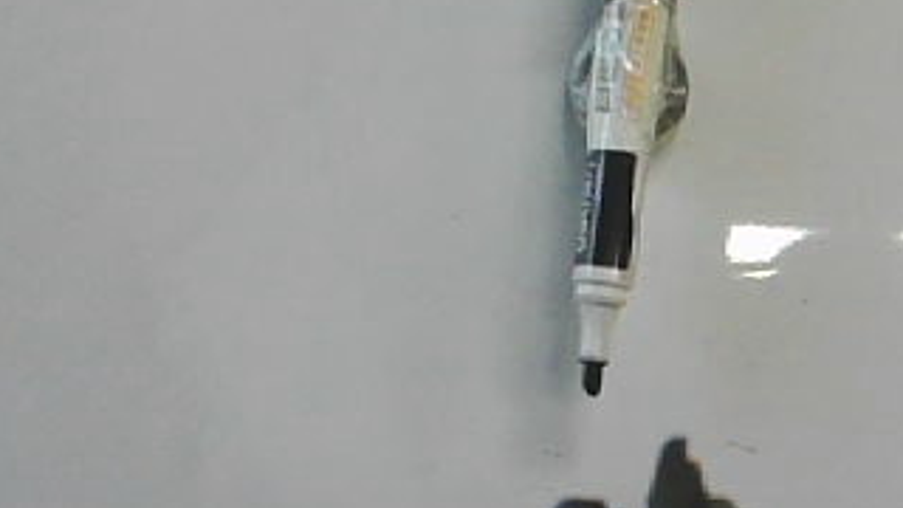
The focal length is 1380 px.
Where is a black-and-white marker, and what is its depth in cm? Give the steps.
Pixel: (627, 83)
Opposite edges: (571, 110), (678, 118)
Apparent size = √((678 - 571)² + (118 - 110)²) = 107 px
True size ≈ 2.7 cm
Depth = focal length · true size / apparent size = 1380 · 2.7 / 107 = 34.8 cm
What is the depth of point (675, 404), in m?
0.355
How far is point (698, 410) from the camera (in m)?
0.355
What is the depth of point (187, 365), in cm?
35.4
